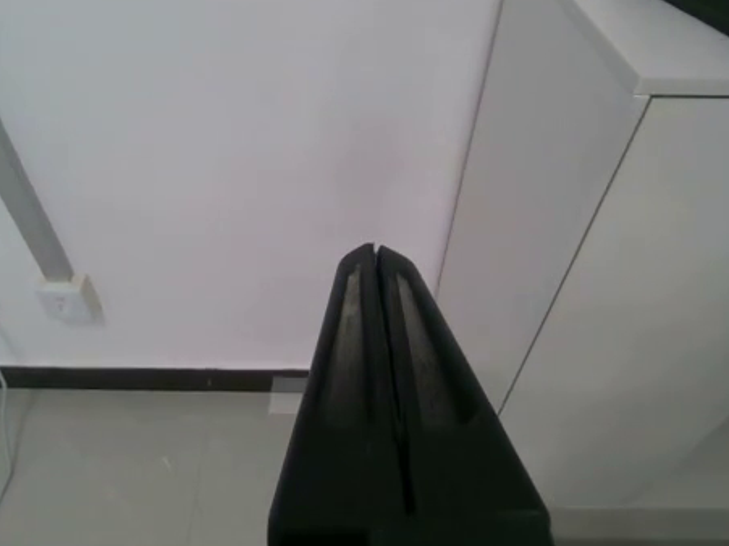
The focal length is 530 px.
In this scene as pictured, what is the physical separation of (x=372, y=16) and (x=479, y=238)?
0.861 ft

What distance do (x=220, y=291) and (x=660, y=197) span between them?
2.106 ft

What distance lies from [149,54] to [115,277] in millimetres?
369

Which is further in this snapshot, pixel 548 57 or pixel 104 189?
pixel 104 189

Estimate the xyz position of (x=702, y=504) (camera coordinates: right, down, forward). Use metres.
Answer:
(0.498, 0.344, 0.806)

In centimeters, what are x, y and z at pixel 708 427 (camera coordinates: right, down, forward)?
(38.2, 17.2, 61.0)

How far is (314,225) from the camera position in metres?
0.741

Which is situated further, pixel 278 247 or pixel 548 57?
pixel 278 247

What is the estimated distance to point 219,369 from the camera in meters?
0.971

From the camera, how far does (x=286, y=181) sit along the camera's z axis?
68.7 cm

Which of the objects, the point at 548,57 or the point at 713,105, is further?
the point at 548,57

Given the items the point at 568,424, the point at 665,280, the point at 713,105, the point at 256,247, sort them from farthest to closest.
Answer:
the point at 256,247, the point at 568,424, the point at 665,280, the point at 713,105

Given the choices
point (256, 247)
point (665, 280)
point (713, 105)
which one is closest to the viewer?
point (713, 105)

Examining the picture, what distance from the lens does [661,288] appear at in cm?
41.2

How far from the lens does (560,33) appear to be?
1.325 feet

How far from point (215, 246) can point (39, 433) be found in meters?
0.547

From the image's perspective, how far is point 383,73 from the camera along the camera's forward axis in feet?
1.948

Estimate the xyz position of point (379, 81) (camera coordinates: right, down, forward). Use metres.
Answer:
(0.015, -0.214, 0.599)

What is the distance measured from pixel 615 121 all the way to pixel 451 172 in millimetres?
361

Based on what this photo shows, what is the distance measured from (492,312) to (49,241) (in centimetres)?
61.2

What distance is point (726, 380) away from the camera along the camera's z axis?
53.1 centimetres

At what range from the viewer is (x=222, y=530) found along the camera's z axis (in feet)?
2.818

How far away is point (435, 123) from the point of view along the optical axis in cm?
63.8
